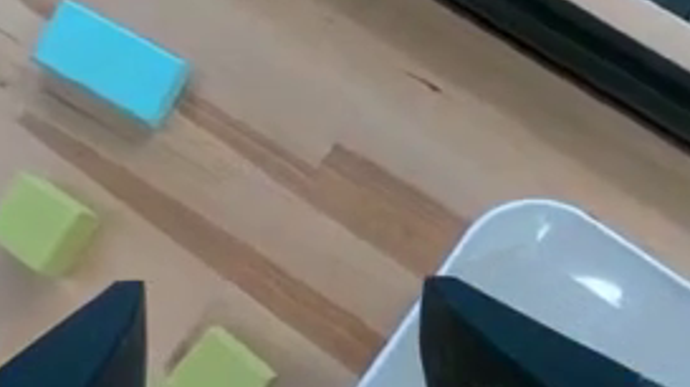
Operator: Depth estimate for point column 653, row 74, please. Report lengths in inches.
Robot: 13.4
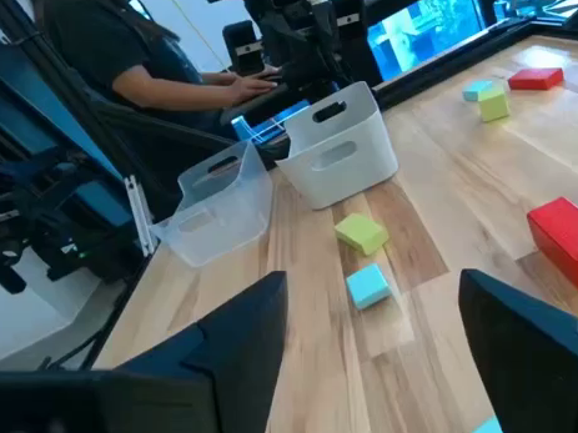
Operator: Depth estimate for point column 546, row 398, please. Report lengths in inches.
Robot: 2.5
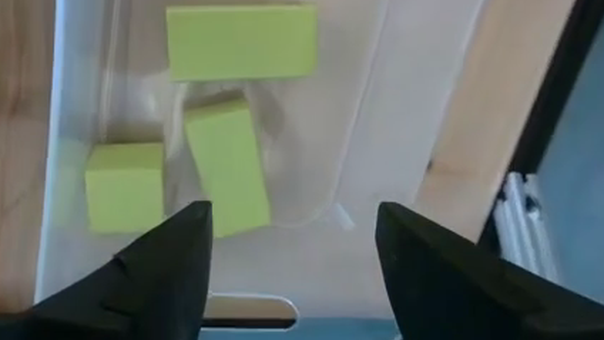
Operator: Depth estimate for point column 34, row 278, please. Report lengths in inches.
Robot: 8.6
